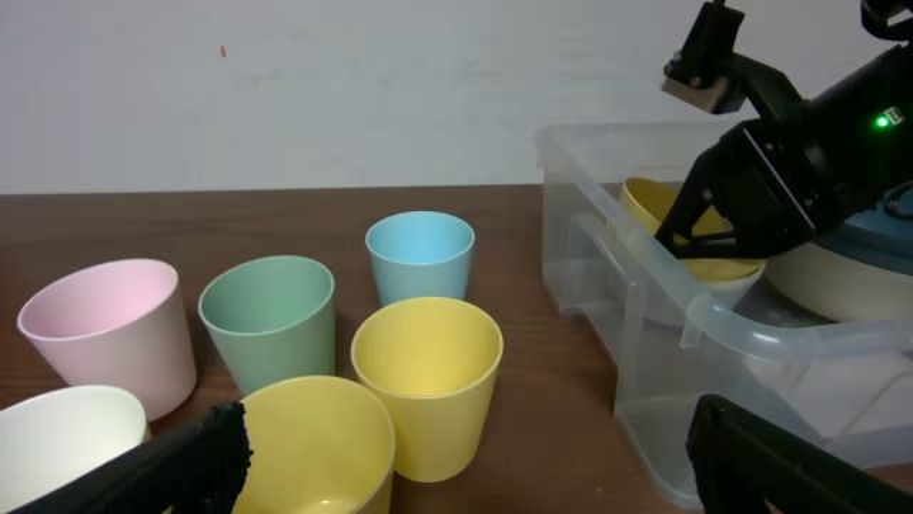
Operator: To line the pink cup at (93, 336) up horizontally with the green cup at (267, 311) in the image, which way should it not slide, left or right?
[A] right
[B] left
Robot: [B]
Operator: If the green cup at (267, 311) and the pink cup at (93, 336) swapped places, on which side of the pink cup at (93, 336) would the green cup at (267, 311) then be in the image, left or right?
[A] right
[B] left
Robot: [B]
